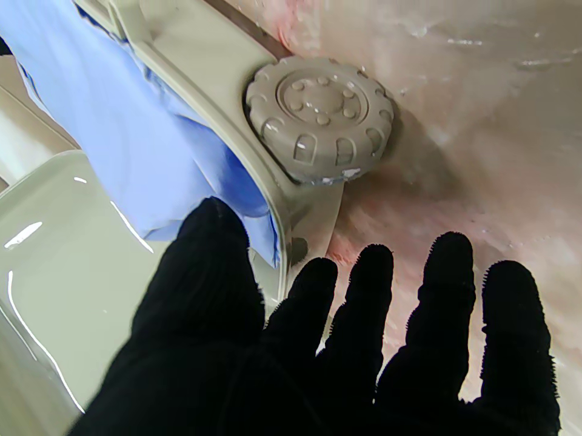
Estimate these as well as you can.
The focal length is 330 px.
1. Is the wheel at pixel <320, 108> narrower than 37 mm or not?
No.
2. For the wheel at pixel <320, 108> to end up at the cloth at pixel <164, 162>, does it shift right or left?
left
